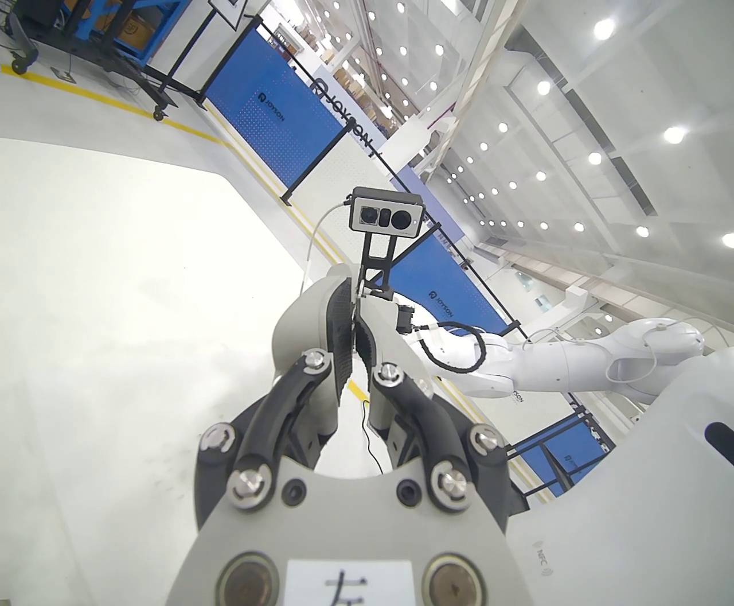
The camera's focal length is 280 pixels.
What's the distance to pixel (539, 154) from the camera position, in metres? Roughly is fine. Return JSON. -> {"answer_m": 4.70}
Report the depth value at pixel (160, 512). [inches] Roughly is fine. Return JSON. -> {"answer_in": 9}
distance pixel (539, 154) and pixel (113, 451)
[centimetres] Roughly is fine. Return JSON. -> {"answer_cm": 631}
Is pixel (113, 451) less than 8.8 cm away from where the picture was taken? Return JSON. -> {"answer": false}
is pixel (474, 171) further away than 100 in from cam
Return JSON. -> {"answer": true}
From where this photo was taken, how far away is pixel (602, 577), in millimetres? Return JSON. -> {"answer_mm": 235}
